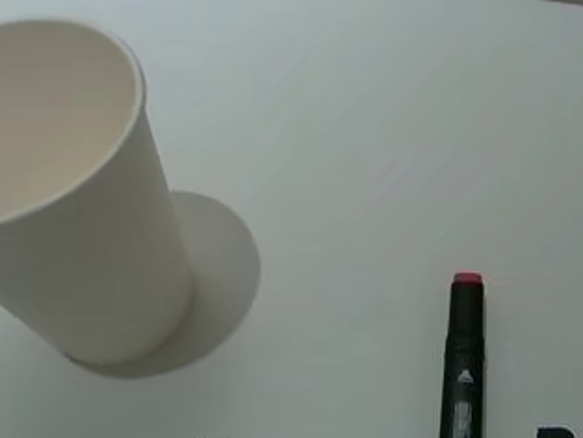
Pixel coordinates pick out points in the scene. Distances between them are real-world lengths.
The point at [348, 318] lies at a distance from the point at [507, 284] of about 6.7 centimeters.
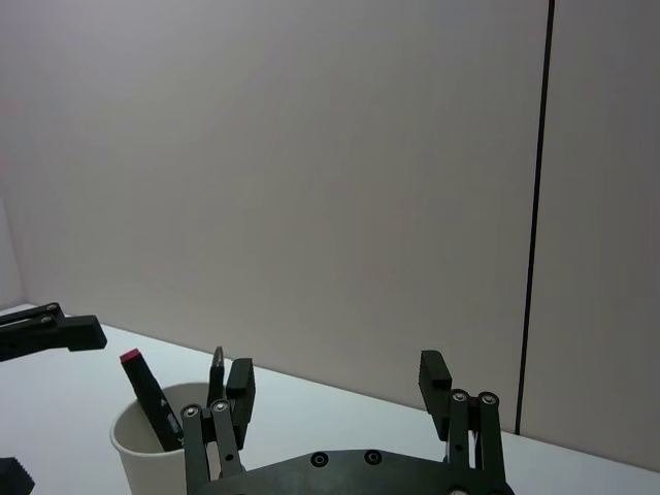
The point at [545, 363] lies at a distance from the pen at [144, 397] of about 35.9 centimeters.
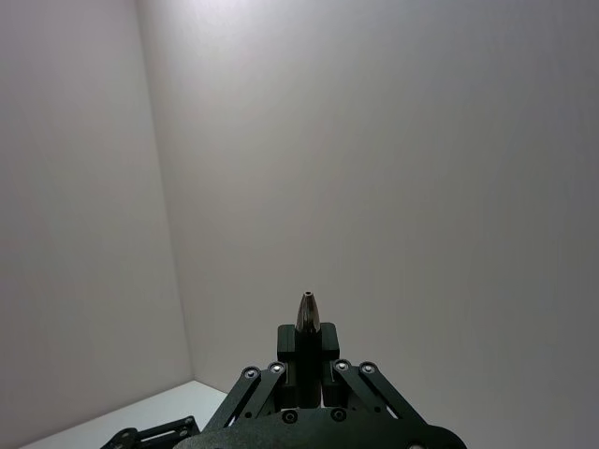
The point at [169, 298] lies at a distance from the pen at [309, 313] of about 89.8 centimeters.
